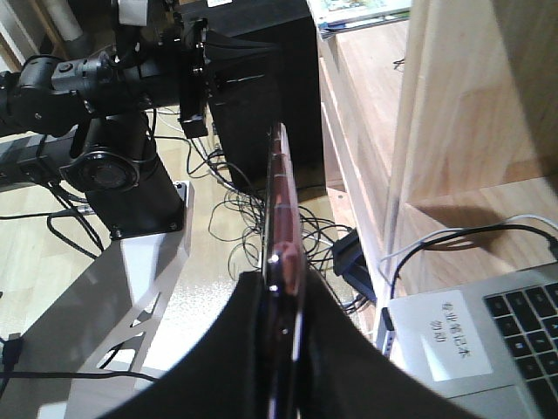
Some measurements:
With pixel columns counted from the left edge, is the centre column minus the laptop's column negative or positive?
negative

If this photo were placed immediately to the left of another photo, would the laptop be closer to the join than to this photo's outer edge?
yes

